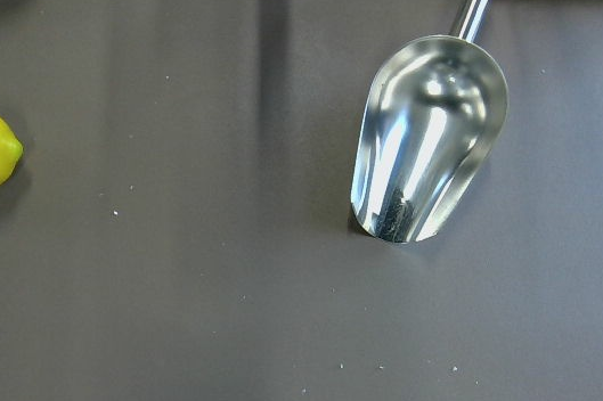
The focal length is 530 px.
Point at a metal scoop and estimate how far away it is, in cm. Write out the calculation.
Location: (437, 99)
Edge pixels: (375, 76), (490, 145)
Size in the image = √((490 − 375)² + (145 − 76)²) = 134 px
True size ≈ 9.6 cm
Distance from the camera = focal length × true size / size in the image = 530 × 9.6 / 134 = 38.0 cm
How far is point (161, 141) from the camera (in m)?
0.42
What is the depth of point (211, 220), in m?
0.40
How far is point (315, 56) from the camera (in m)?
0.42
